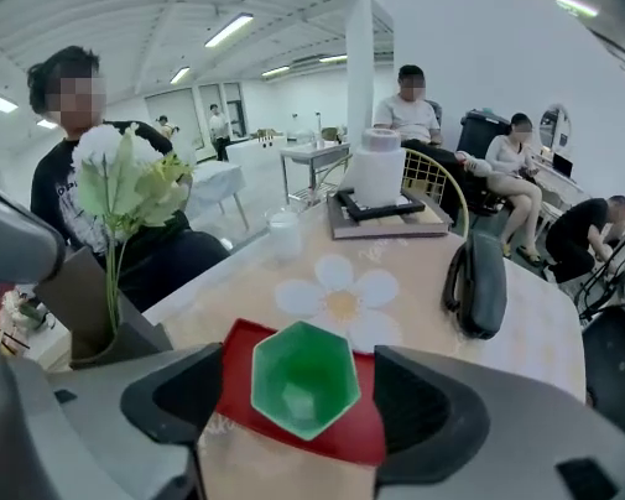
**What's the distance to point column 345, row 272 from the camera position? Round it. Tell me briefly.**
Estimated at 1 ft.

**what depth is point column 192, row 201 at
Round it. Tell me briefly.**
Its depth is about 4 ft.

**Tell which is farther away: point column 316, row 177 or point column 280, row 78. Tell me briefly.**
Point column 280, row 78.

**Between point column 317, row 150 and point column 192, row 201, how far is it? Round it. Tell me briefly.**
They're about 4 ft apart.

**Between point column 151, row 318 and point column 326, row 128, how far is it? Round it. Tell me briefly.**
It comes to 17 ft.

**Guess how far point column 317, row 150 is from the lens. Round it. Tell me briefly.**
5 ft.

**Which of point column 151, row 318 and point column 326, row 128 is the camera farther from? Tell me briefly.**
Point column 326, row 128, it's more distant.

**Estimate, in the real 3D scene, the distance from point column 345, row 272 to point column 280, row 78. Round it. Tell me briefly.**
About 19 ft.

